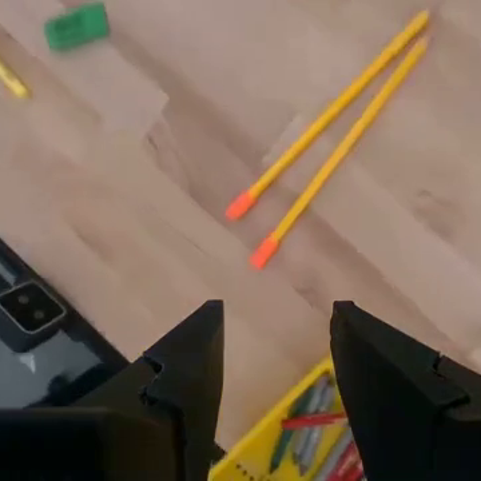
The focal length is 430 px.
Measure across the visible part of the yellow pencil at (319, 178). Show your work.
Real span ≈ 17.7 cm
Opposite edges: (254, 266), (426, 37)
Span in the image = √((426 - 254)² + (266 - 37)²) = 286 px
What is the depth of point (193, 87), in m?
0.300
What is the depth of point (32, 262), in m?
0.376
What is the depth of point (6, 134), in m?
0.355
